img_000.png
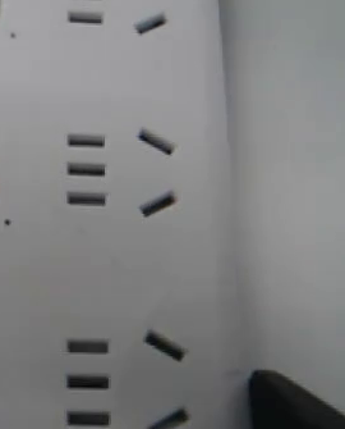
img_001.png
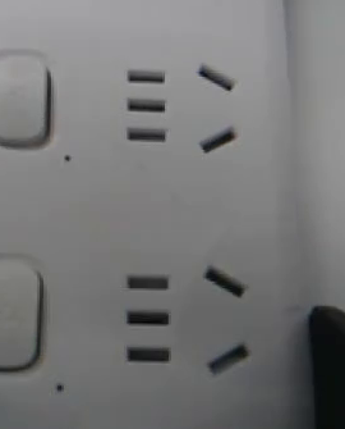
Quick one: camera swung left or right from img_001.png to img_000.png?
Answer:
right
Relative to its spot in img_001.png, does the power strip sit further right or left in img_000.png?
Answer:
left
